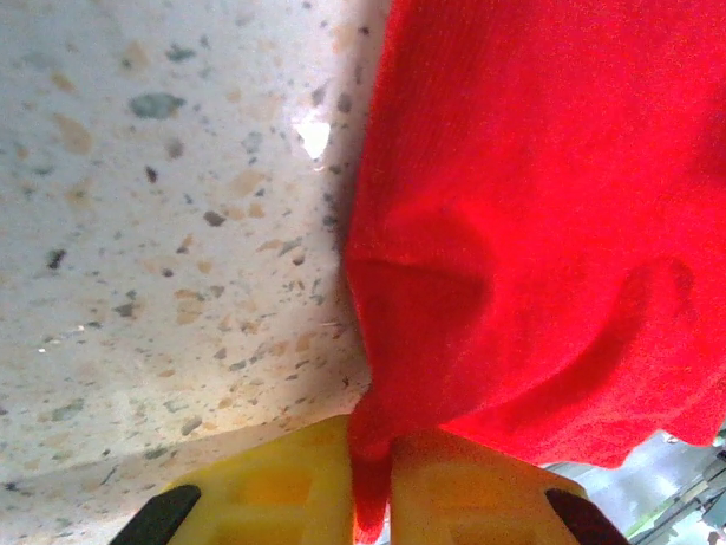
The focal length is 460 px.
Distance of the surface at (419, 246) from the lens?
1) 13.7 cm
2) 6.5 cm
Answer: 2) 6.5 cm
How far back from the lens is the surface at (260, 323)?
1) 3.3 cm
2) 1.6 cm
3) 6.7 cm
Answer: 3) 6.7 cm
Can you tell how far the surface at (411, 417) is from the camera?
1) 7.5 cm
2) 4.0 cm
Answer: 1) 7.5 cm
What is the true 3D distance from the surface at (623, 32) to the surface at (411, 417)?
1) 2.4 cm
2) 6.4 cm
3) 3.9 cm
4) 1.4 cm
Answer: 2) 6.4 cm
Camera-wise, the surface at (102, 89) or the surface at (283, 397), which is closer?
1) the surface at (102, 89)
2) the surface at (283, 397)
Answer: 1) the surface at (102, 89)
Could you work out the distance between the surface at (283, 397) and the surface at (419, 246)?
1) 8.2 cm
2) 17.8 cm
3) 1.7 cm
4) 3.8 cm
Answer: 4) 3.8 cm
